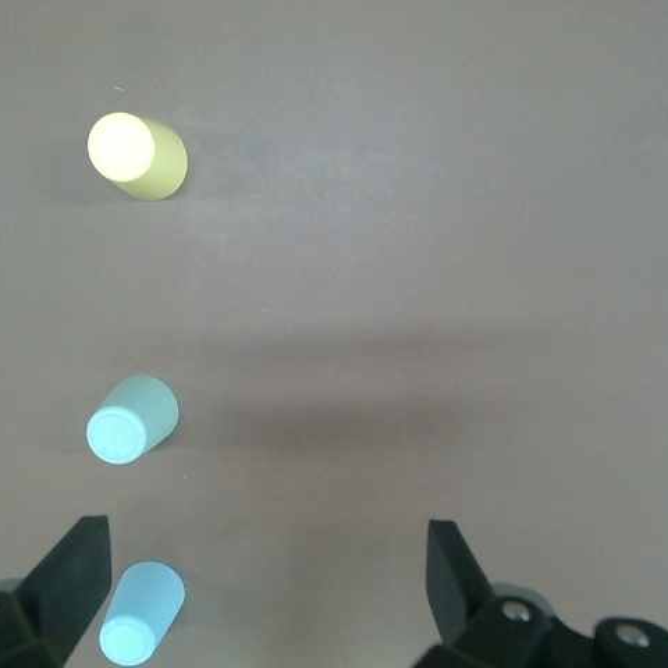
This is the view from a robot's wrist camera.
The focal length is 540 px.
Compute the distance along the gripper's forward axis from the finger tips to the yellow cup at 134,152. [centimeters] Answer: Approx. 31.1cm.
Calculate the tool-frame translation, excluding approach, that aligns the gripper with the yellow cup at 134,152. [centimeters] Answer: Left 13.4cm; up 18.0cm.
